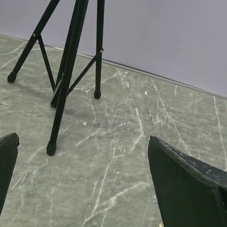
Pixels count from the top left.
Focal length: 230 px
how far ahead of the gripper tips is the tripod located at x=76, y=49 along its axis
22.5 centimetres in the pointing direction.
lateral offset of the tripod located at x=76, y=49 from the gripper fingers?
It comes to 2.2 centimetres to the left.
